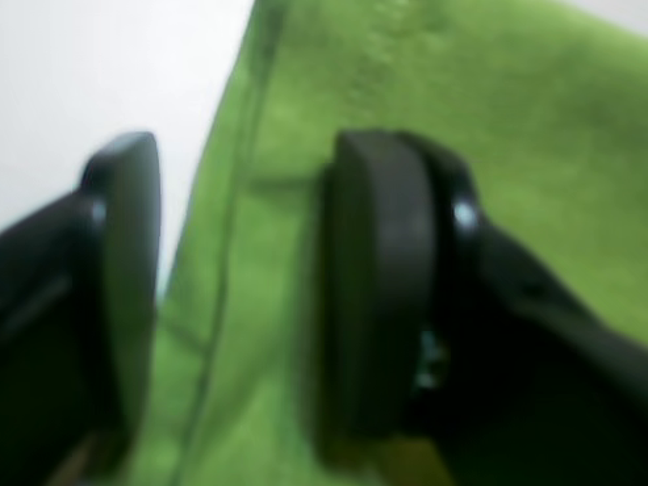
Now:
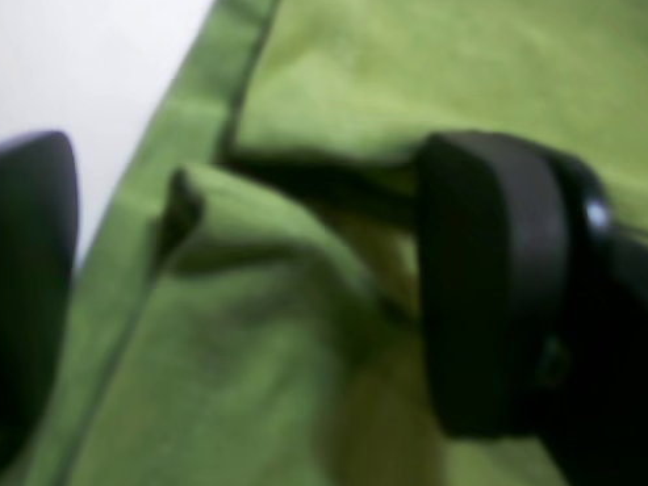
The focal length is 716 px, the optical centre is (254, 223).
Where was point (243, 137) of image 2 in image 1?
out of view
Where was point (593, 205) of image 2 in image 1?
on the gripper
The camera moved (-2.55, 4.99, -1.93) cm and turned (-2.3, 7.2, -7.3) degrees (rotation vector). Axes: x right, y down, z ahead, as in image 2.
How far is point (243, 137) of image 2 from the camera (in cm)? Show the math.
In image 1: out of view, so can't triangulate
Estimated depth ≈ 11.4 cm
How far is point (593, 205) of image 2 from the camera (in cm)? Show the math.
In image 1: it moves with the camera, so can't triangulate
Estimated depth ≈ 7.8 cm
